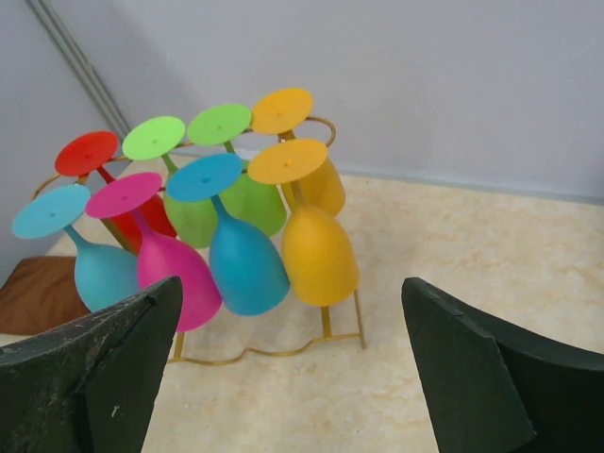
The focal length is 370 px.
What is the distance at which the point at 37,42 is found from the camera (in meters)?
0.802

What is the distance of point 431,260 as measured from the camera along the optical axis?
64.0 centimetres

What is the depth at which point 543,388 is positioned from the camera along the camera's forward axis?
0.211 ft

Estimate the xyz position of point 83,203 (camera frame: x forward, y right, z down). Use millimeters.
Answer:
(355, -211, -25)

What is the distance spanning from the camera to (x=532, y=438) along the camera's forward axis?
70 millimetres

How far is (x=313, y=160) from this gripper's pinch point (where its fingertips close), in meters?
0.197

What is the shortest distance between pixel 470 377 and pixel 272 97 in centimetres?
39.0

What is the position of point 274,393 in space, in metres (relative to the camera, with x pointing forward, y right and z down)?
(0.543, -0.041, 0.241)

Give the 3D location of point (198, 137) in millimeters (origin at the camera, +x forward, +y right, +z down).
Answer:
(403, -113, -101)

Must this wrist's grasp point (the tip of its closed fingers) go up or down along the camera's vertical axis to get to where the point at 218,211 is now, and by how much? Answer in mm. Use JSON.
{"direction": "up", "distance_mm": 38}

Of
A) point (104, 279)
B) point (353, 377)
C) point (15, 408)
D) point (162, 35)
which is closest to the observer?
point (15, 408)

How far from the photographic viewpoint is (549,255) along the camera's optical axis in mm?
607

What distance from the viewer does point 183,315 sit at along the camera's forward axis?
40.4 centimetres

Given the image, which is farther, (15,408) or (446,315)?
(446,315)

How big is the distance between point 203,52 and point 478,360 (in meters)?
0.818

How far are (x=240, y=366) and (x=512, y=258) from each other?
18.98 inches

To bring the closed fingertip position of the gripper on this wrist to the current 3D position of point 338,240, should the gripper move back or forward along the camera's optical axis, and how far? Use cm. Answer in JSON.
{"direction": "forward", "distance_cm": 23.2}

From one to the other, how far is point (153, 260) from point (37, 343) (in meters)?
0.317

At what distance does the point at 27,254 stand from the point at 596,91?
1.143 m

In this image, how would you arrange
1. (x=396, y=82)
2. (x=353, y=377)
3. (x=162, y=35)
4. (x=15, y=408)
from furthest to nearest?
1. (x=162, y=35)
2. (x=396, y=82)
3. (x=353, y=377)
4. (x=15, y=408)

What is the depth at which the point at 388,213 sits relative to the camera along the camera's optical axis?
726mm

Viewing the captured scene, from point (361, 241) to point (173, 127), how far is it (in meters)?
0.400

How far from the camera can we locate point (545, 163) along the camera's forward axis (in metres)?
0.673

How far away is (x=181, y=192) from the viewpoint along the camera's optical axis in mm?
331

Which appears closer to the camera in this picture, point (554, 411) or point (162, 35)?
point (554, 411)

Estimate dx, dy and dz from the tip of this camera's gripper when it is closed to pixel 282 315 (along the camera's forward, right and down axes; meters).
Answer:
(0.474, -0.029, 0.125)
